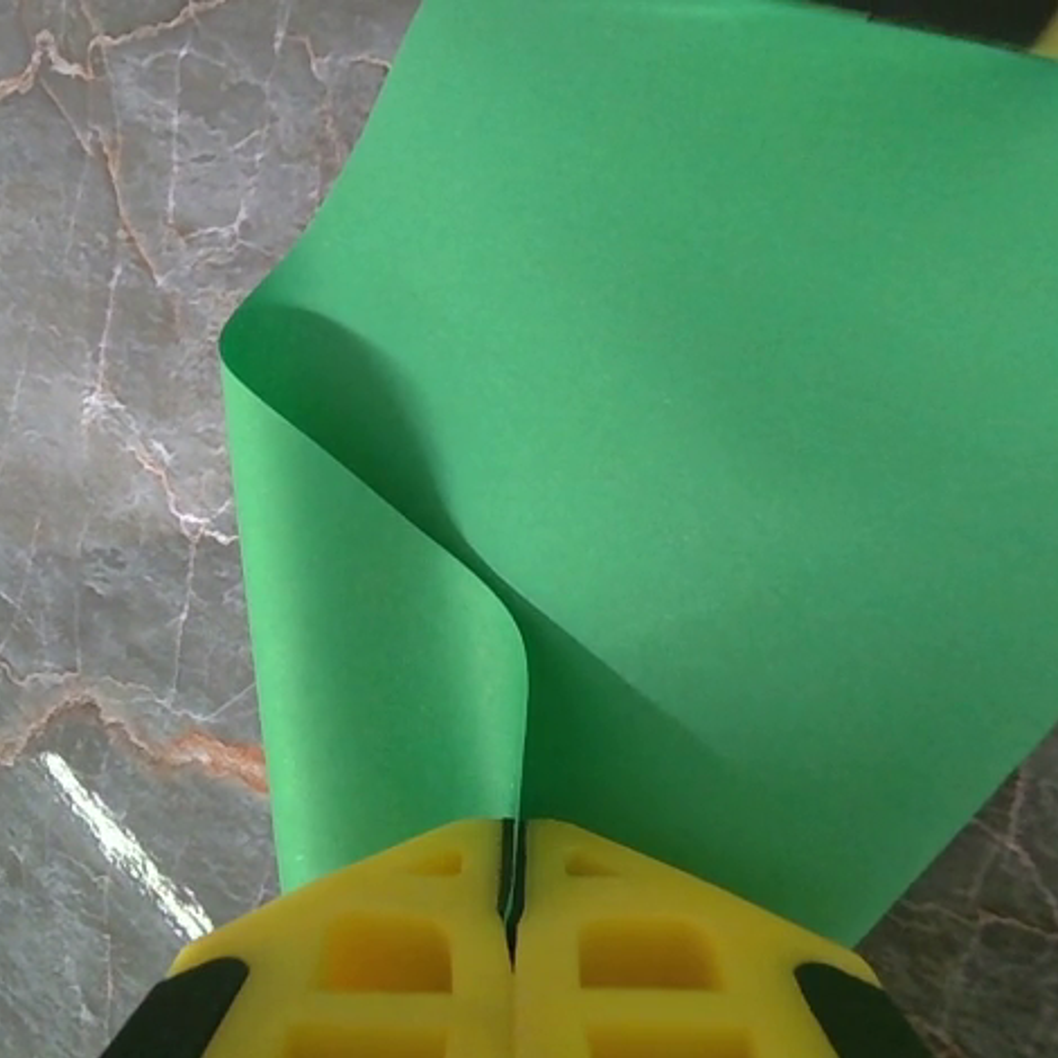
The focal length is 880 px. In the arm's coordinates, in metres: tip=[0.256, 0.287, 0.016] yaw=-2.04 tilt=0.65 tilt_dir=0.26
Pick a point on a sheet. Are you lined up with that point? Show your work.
Sheet: pixel (761, 406)
Spot straight below the gripper: (526, 863)
Error right in the image ≈ 0.026 m
Error up in the image ≈ 0.047 m
Image right, in the arm's axes = (cos(yaw), sin(yaw)) = (cos(-2.04), sin(-2.04)) = (-0.452, -0.892)
Image up, in the arm's axes = (-sin(yaw), cos(yaw)) = (0.892, -0.452)
Move = error right * image right + error up * image up = 0.026 * (-0.452, -0.892) + 0.047 * (0.892, -0.452) = (0.030, -0.044) m
Goal = tip + move = (0.256, 0.287) + (0.030, -0.044) = (0.286, 0.243) m
Length of the move = sqrt(0.030^2 + (-0.044)^2) = 0.053 m
Lined up (within 0.02 m)? 0.053 >= 0.02, so no
